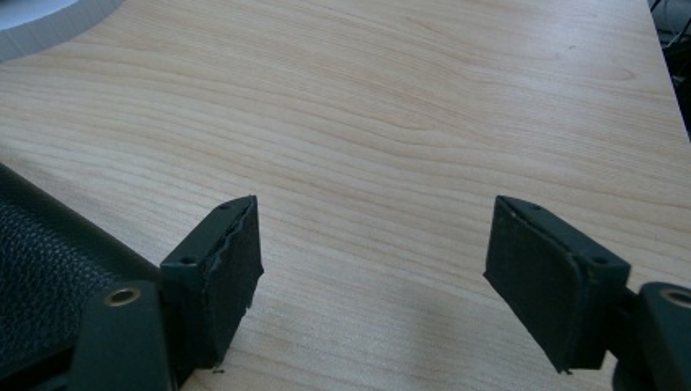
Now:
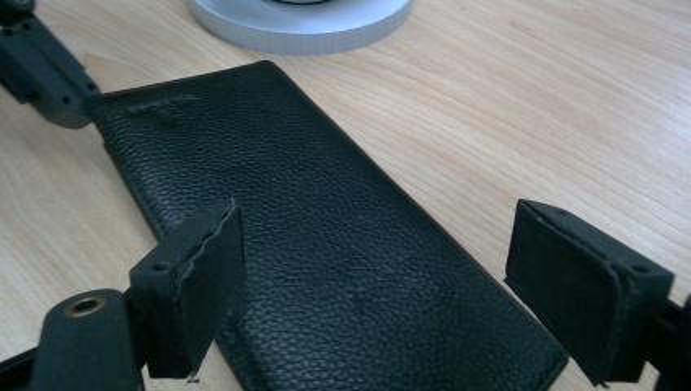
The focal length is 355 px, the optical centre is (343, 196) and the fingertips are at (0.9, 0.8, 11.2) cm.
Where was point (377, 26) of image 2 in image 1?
[71, 14]
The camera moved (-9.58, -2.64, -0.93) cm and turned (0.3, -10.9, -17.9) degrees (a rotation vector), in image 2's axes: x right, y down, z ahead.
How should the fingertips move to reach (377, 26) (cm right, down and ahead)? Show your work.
In image 1: (71, 14)
Lens distortion: small
Corrected for the turn = (71, 14) rotated by (-0.3, 10.9, 17.9) degrees = (224, -23)
Disparity in x = 224 - 377 = -153 px
Pixels from centre = 224 - 343 = -119 px
Depth = (focal length · move right - pixels from centre · move ahead) / disparity = (355 · (-9.58) - (-119) · (-0.93)) / (-153) = (-3400.9 - 110.67) / (-153) = -3511.57 / (-153) = 23.0 cm
Right of the camera = (x - centre x) · depth / focal length = (377 - 343) · 23.0 / 355 = 2.2 cm
Down from the camera = (y - centre y) · depth / focal length = (26 - 196) · 23.0 / 355 = -11.0 cm
Offset = (right, down, depth) - fingertips = (2.2, -11.0, 23.0) - (0.9, 0.8, 11.2) = (1.3, -11.8, 11.8) cm
Between the fingers? no
